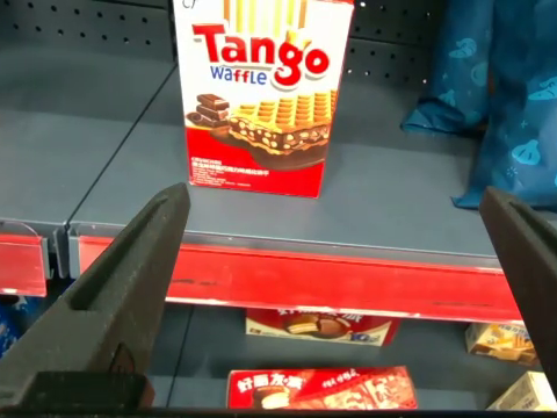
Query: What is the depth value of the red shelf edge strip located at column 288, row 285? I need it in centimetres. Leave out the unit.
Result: 25.6
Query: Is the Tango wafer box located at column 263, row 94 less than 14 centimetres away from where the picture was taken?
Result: no
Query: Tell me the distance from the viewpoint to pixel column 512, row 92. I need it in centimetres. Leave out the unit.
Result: 28.3
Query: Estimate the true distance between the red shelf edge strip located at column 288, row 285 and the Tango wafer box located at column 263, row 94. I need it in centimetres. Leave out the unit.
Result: 12.4
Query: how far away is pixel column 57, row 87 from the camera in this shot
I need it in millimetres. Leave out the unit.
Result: 385
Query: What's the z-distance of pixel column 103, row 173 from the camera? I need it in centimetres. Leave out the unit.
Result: 29.1
